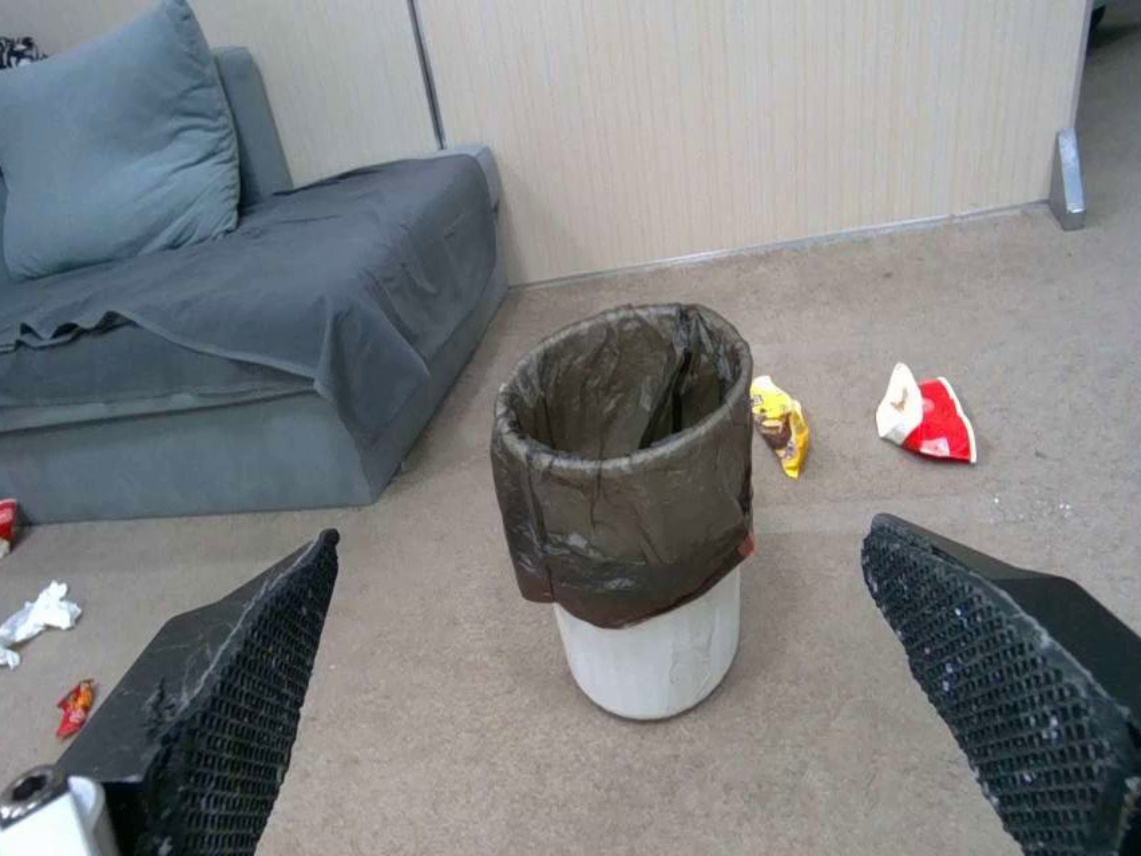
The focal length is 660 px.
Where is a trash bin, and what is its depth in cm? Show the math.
Pixel: (633, 508)
Opposite edges: (500, 510), (749, 510)
Apparent size = 749 - 500 = 249 px
Real size ≈ 22.7 cm
Depth = focal length · real size / apparent size = 660 · 22.7 / 249 = 60.2 cm
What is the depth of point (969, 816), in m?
0.537
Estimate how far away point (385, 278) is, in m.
1.086
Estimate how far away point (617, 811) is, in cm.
60.8
